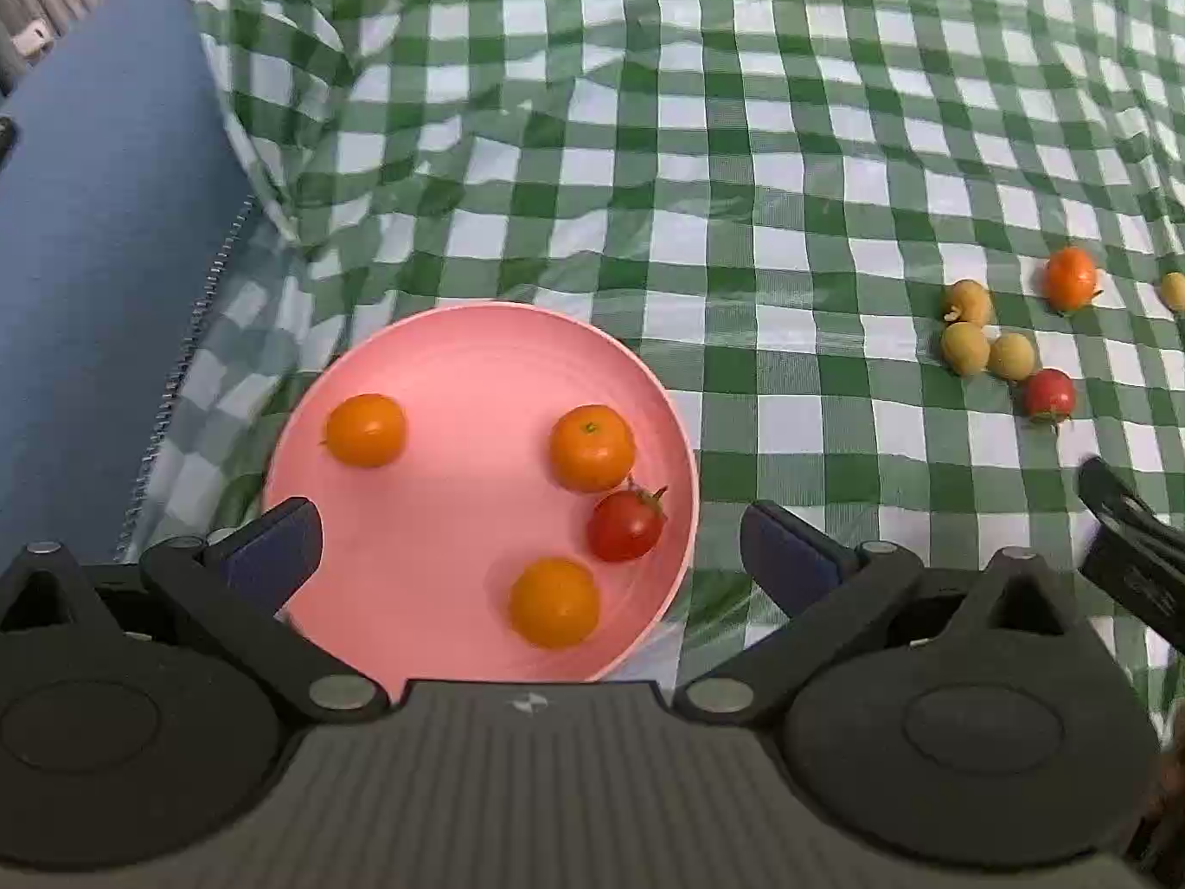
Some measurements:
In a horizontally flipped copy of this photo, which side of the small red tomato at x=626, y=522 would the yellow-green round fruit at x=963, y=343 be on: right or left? Left.
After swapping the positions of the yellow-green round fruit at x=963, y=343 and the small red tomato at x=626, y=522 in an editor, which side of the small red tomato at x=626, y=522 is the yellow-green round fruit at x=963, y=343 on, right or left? Left.
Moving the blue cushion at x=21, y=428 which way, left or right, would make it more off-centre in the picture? Left.
